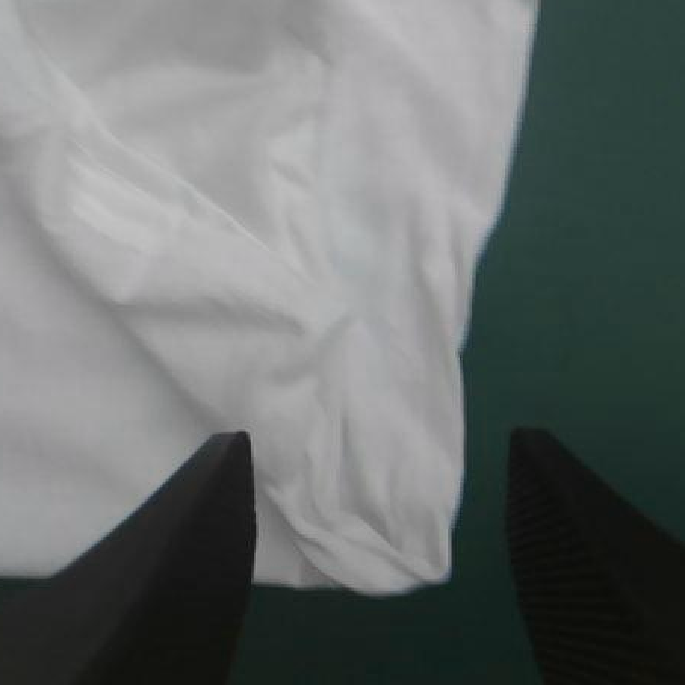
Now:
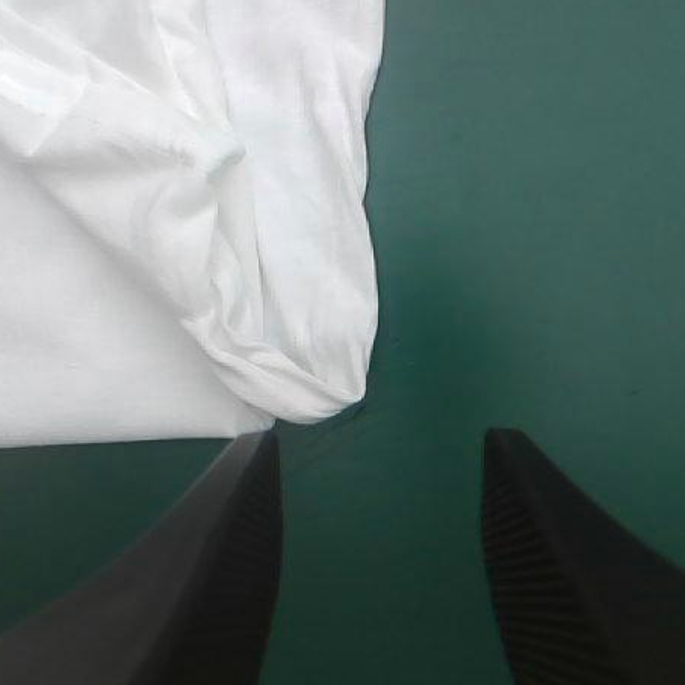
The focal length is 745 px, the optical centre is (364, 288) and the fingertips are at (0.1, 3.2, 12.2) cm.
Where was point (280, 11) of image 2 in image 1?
[398, 158]
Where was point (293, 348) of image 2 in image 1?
[369, 507]
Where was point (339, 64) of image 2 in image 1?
[454, 221]
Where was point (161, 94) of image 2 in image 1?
[267, 242]
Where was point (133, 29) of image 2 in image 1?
[246, 172]
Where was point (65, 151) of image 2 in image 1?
[160, 303]
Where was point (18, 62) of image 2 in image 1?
[108, 184]
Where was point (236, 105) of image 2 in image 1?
[341, 252]
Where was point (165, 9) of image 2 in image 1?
[283, 154]
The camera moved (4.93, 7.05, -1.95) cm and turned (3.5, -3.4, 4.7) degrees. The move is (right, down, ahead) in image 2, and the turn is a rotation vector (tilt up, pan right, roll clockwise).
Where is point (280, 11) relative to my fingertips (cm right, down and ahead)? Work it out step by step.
In image 1: (398, 158)
Lens distortion: small
Corrected for the turn = (398, 158) rotated by (-3.5, 3.4, -4.7) degrees = (433, 200)
Parallax in y = 200 - 11 = 189 px
Pixels from centre = 200 - 288 = -88 px
Depth = (focal length · move down - pixels from centre · move ahead) / parallax = (745 · 7.05 - (-88) · (-1.95)) / 189 = (5252.25 - 171.6) / 189 = 5080.65 / 189 = 26.9 cm
Right of the camera = (x - centre x) · depth / focal length = (280 - 364) · 26.9 / 745 = -3.0 cm
Down from the camera = (y - centre y) · depth / focal length = (11 - 288) · 26.9 / 745 = -10.0 cm
From the fingertips = (right, down, depth) - fingertips = (-3.0, -10.0, 26.9) - (0.1, 3.2, 12.2) = (-3.1, -13.2, 14.7) cm
Between the fingers? no
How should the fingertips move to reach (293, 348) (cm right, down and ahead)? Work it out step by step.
In image 1: (369, 507)
Lens distortion: small
Corrected for the turn = (369, 507) rotated by (-3.5, 3.4, -4.7) degrees = (434, 555)
Parallax in y = 555 - 348 = 207 px
Pixels from centre = 555 - 288 = 267 px
Depth = (focal length · move down - pixels from centre · move ahead) / parallax = (745 · 7.05 - 267 · (-1.95)) / 207 = (5252.25 - (-520.65)) / 207 = 5772.9 / 207 = 27.9 cm
Right of the camera = (x - centre x) · depth / focal length = (293 - 364) · 27.9 / 745 = -2.7 cm
Down from the camera = (y - centre y) · depth / focal length = (348 - 288) · 27.9 / 745 = 2.2 cm
From the fingertips = (right, down, depth) - fingertips = (-2.7, 2.2, 27.9) - (0.1, 3.2, 12.2) = (-2.8, -1.0, 15.7) cm
Between the fingers? no
